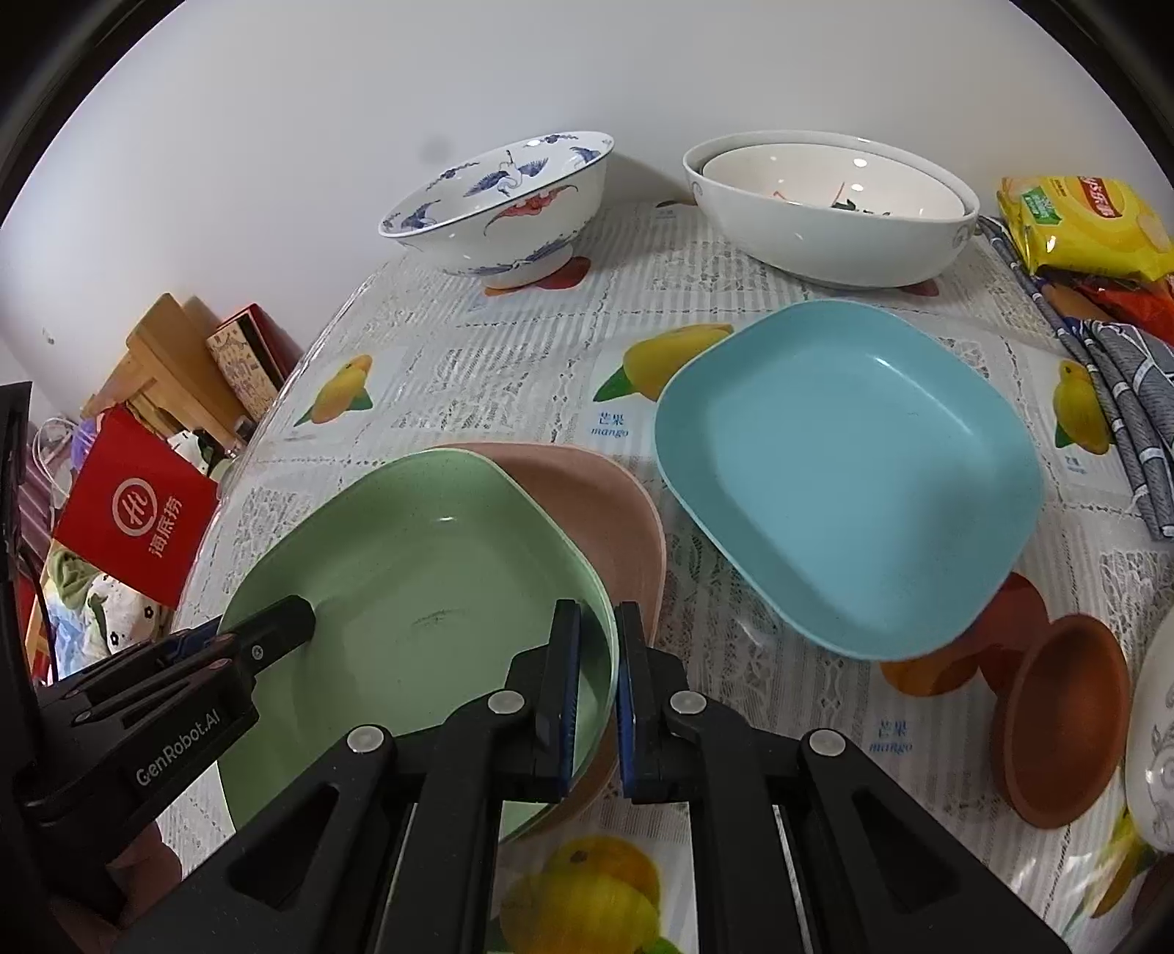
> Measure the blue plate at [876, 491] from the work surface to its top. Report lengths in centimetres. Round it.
3 cm
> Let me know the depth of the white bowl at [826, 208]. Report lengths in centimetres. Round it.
16 cm
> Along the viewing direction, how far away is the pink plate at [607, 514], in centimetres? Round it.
16 cm
